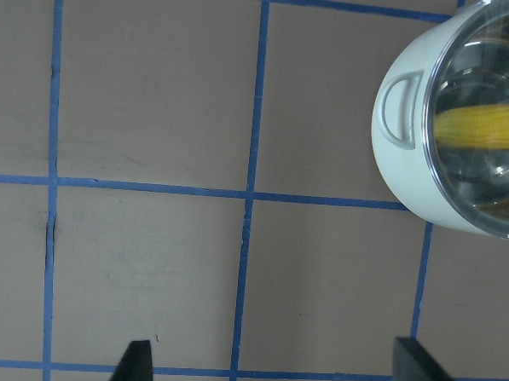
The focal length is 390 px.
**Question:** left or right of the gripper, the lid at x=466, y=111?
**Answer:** To grasp the lid at x=466, y=111, the jaws have to slide right.

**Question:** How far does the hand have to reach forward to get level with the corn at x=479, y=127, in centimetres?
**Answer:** Along where the gripper points, the separation between its tips and the corn at x=479, y=127 is 27 cm.

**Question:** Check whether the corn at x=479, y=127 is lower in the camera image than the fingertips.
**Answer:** No.

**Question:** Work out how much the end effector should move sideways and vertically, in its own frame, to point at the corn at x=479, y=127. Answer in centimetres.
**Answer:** In the gripper's frame, pointing the fingers straight at the corn at x=479, y=127 calls for a shift of 24 cm to the right and 11 cm up.

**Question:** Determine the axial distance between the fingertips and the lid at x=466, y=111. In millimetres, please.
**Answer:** Along the gripper's pointing direction, the lid at x=466, y=111 lies ahead of the fingertips by 278 mm.

